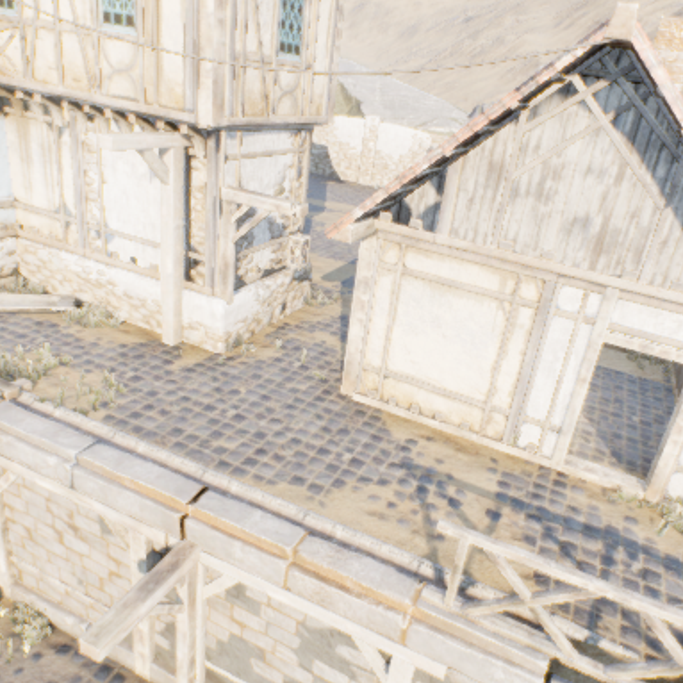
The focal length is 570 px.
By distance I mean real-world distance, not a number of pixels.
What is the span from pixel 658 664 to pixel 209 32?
9.37 meters

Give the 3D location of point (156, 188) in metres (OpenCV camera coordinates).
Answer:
(-3.24, -2.72, 10.31)

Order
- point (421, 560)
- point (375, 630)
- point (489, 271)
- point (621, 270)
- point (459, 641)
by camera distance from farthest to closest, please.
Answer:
point (489, 271), point (621, 270), point (421, 560), point (375, 630), point (459, 641)

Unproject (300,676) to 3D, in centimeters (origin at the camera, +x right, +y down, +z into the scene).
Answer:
(-48, 413, 721)

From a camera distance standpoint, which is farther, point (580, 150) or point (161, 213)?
point (161, 213)

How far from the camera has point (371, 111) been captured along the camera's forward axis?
3061 cm

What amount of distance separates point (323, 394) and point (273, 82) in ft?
17.7

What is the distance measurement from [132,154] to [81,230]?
2.13m

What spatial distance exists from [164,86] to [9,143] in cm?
462

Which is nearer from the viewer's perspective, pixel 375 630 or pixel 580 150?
pixel 375 630

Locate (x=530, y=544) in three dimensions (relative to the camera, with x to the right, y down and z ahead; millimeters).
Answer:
(2397, 2549, 7072)

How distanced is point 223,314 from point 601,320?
636 cm

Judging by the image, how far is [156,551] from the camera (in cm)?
762

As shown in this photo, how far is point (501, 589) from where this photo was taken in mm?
6406

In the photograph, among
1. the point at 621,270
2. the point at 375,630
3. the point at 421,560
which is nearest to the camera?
the point at 375,630

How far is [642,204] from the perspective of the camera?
6701mm

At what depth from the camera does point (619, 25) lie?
217 inches

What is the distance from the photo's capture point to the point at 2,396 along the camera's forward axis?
8.66 m

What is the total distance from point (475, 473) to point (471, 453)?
477mm

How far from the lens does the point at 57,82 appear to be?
31.8 feet

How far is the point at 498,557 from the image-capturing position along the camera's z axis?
5.43m

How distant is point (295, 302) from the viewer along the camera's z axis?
12.8 m

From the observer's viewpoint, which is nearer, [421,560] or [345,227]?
[421,560]
